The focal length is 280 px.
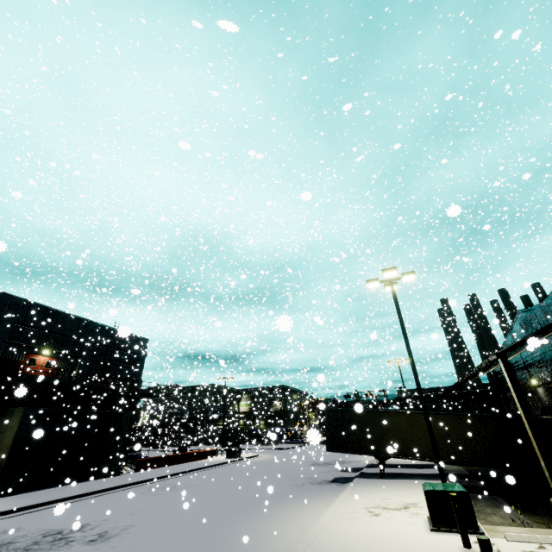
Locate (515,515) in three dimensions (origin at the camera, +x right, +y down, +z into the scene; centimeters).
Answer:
(1046, 1046, 1206)

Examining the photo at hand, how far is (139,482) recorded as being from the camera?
66.9 feet

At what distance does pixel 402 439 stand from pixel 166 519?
46.7 ft

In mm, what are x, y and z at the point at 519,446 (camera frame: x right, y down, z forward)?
(13897, 9716, 15742)

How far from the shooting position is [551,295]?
1797 centimetres

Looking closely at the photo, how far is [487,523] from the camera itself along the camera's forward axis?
10914 mm

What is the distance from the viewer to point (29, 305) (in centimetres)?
2719

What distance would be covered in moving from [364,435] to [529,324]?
1487 cm

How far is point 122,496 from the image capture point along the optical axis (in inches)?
669

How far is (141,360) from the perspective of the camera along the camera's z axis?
1485 inches

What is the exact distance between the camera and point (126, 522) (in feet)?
39.2

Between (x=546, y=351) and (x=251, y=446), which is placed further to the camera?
(x=251, y=446)

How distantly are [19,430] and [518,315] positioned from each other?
36.9 metres

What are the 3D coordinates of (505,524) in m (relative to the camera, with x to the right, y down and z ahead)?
(9.06, 9.80, 10.88)

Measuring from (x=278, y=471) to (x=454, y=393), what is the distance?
62.1 metres

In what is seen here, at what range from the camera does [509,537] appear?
829 centimetres

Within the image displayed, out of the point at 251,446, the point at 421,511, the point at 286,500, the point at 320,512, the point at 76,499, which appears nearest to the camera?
the point at 421,511

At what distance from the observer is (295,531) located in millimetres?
10070

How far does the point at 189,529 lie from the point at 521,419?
61.2ft

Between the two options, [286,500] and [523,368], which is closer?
[286,500]

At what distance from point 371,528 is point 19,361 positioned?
3140 centimetres

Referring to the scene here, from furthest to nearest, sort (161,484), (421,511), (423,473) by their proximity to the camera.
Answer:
(161,484), (423,473), (421,511)

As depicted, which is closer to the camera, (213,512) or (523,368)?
(213,512)
